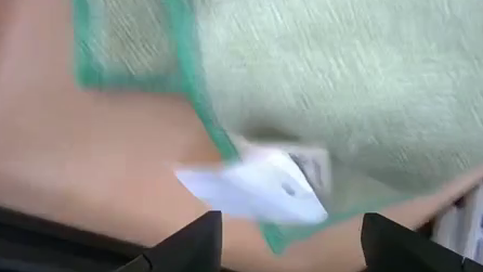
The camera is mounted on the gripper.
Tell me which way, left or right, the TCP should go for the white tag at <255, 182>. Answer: Left!
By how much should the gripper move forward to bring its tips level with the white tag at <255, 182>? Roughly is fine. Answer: 2 cm along the approach axis.
